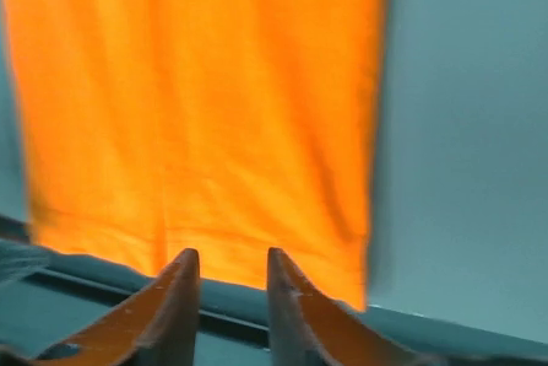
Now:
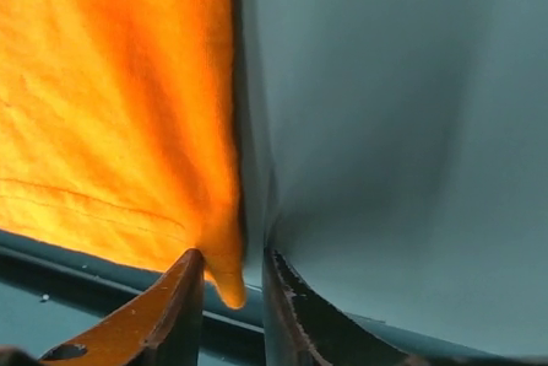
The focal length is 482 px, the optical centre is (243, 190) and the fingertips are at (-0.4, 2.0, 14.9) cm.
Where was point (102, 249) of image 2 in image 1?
[259, 277]
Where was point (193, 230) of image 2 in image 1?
[336, 257]
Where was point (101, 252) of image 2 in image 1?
[257, 279]
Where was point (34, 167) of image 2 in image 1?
[217, 219]
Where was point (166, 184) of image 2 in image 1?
[319, 226]
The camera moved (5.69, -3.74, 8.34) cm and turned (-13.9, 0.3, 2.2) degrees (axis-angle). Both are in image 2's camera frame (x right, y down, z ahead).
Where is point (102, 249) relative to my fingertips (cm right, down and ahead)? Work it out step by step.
In image 1: (259, 277)
Lens distortion: small
Corrected for the turn = (259, 277) rotated by (13.9, -0.3, -2.2) degrees = (257, 159)
Shift in x = 257 - 102 = 155 px
Pixels from centre = 257 - 243 = 14 px
Depth = (focal length × move right - pixels from centre × move ahead) / shift = (482 × 5.69 - 14 × 8.34) / 155 = (2742.58 - 116.76) / 155 = 2625.82 / 155 = 16.9 cm
Right of the camera = (x - centre x) × depth / focal length = (102 - 243) × 16.9 / 482 = -4.9 cm
Down from the camera = (y - centre y) × depth / focal length = (249 - 190) × 16.9 / 482 = 2.1 cm
From the fingertips = (right, down, depth) - fingertips = (-4.9, 2.1, 16.9) - (-0.4, 2.0, 14.9) = (-4.5, 0.1, 2.0) cm
Between the fingers? maybe
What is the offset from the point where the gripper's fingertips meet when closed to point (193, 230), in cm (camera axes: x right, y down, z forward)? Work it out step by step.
In image 1: (336, 257)
Lens distortion: small
Corrected for the turn = (336, 257) rotated by (13.9, -0.3, -2.2) degrees = (333, 136)
Shift in x = 333 - 193 = 140 px
Pixels from centre = 333 - 243 = 90 px
Depth = (focal length × move right - pixels from centre × move ahead) / shift = (482 × 5.69 - 90 × 8.34) / 140 = (2742.58 - 750.6) / 140 = 1991.98 / 140 = 14.2 cm
Right of the camera = (x - centre x) × depth / focal length = (193 - 243) × 14.2 / 482 = -1.5 cm
Down from the camera = (y - centre y) × depth / focal length = (230 - 190) × 14.2 / 482 = 1.2 cm
From the fingertips = (right, down, depth) - fingertips = (-1.5, 1.2, 14.2) - (-0.4, 2.0, 14.9) = (-1.1, -0.8, -0.7) cm
Between the fingers? maybe
